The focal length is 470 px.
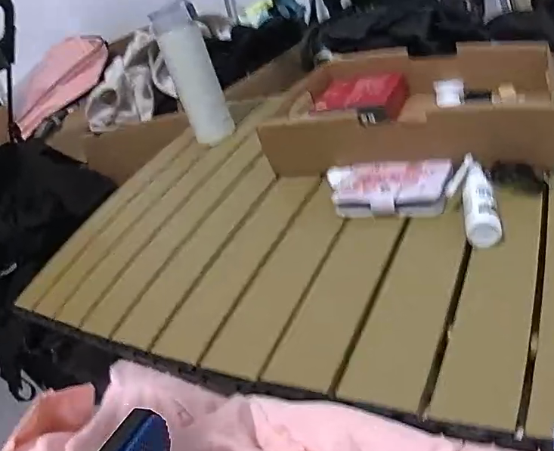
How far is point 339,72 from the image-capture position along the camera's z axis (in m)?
0.64

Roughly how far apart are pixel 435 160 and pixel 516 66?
221 mm

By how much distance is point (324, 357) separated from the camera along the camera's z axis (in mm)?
306

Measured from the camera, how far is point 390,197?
40.0cm

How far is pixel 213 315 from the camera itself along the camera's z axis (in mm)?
385

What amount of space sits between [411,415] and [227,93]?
0.77 meters

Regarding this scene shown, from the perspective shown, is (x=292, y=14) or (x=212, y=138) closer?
(x=212, y=138)

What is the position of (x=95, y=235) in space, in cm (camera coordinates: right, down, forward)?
(-24.9, 0.9, 60.2)

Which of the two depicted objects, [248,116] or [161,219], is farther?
[248,116]

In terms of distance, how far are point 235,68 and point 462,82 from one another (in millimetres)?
506

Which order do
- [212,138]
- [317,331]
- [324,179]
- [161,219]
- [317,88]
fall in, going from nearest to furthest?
[317,331] < [324,179] < [161,219] < [317,88] < [212,138]

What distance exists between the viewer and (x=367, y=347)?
300 mm

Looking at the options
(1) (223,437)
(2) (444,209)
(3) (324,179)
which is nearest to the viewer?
(1) (223,437)

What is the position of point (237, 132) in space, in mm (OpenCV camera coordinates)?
(-63, -143, 711)

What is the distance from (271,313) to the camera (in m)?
0.36

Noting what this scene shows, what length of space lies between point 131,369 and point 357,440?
0.24 metres

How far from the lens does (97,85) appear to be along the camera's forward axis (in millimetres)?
1441

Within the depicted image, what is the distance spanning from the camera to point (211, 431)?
0.781ft

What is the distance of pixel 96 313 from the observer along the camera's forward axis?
45.1cm

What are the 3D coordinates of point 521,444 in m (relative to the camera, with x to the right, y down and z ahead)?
(0.133, 0.121, 0.211)

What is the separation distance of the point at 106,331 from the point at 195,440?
0.21 metres

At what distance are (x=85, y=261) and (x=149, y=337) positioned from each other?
0.21 m

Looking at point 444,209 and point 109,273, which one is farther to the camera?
point 109,273
